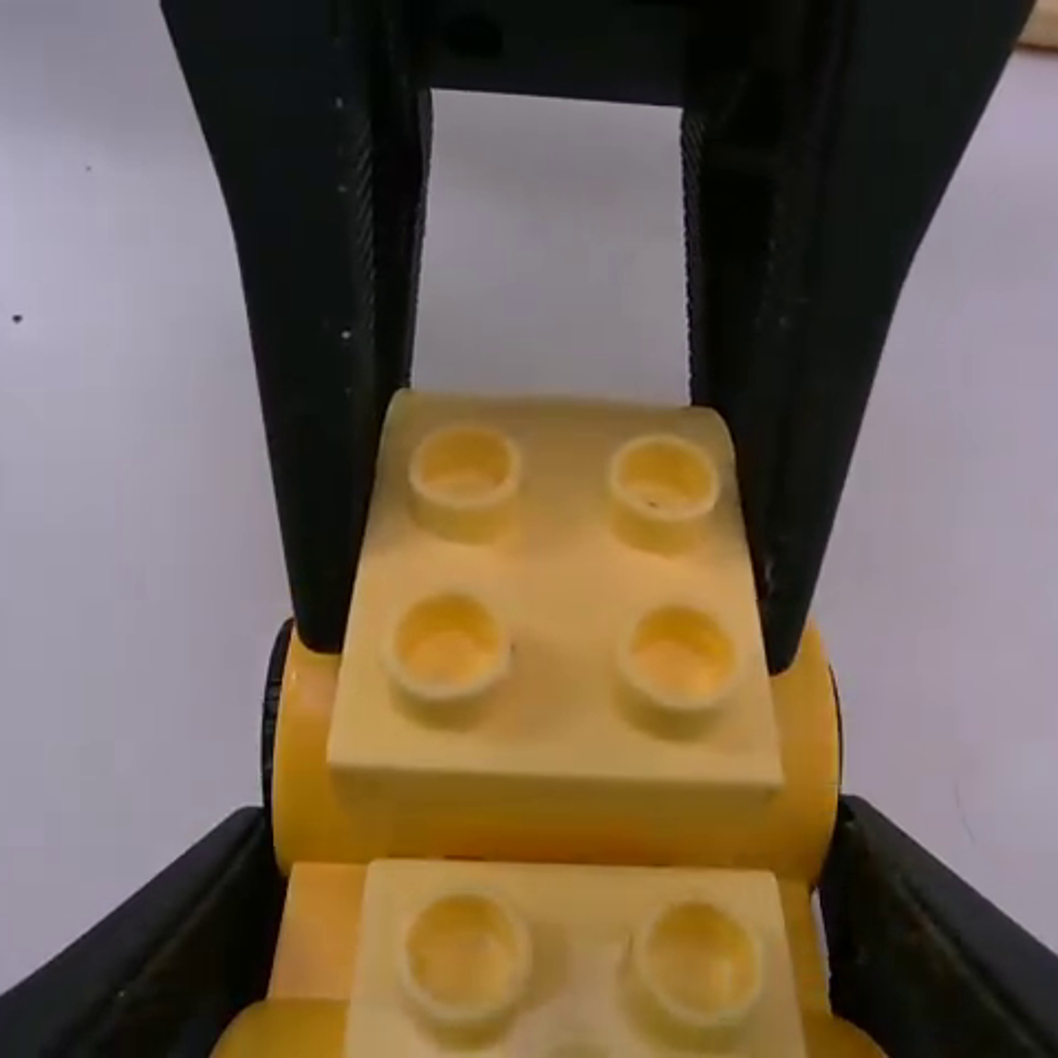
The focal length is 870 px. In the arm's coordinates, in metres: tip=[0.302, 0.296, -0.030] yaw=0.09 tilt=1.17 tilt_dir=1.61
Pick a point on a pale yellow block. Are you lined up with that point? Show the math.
Pale yellow block: at (486, 959)
Where the gripper would land, going straight down: (546, 856)
Gap right in the picture: about -0.008 m
Gap up in the picture: about -0.018 m
Picture right, in the arm's axes = (cos(yaw), sin(yaw)) = (cos(0.09), sin(0.09)) = (0.996, 0.090)
Picture up, in the arm's axes = (-sin(yaw), cos(yaw)) = (-0.090, 0.996)
Move = gap right * picture right + gap up * picture up = -0.008 * (0.996, 0.090) + (-0.018) * (-0.090, 0.996) = (-0.006, -0.019) m
Goal = tip + move = (0.302, 0.296) + (-0.006, -0.019) = (0.296, 0.277) m
Length of the move = sqrt((-0.006)^2 + (-0.019)^2) = 0.01992 m
Lined up (within 0.02 m)? 0.01992 < 0.02, so yes
